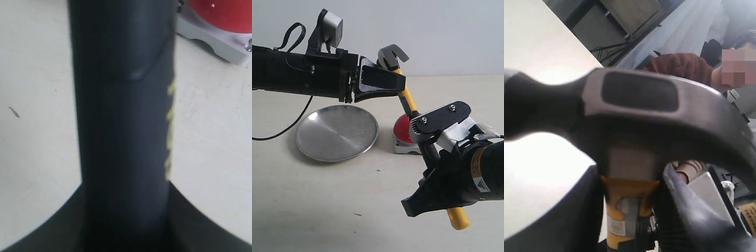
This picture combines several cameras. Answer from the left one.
If I'm looking through this camera, how far away is point [219, 118]? Use a full sentence. -> Looking through the camera, point [219, 118] is about 231 mm away.
Measure the straight-line distance from point [219, 118] to point [187, 141]. Use a full sentence. -> A straight line from point [219, 118] to point [187, 141] would be 36 mm long.
Work out how far point [238, 52] is from the camera's viewpoint. Use a full sentence. -> Judging by eye, point [238, 52] is 219 mm from the camera.
I want to know how far point [176, 29] is from the camera. Use a full sentence. -> The scene depth at point [176, 29] is 239 mm.
How much farther from the viewer is point [239, 68] than point [232, 28]? Use a full sentence. -> From the camera, point [239, 68] is more distant than point [232, 28] by 34 mm.
Estimate the real-world distance between point [9, 47] and point [239, 68]. Use a full sentence. -> Between point [9, 47] and point [239, 68], the distance is 220 mm.
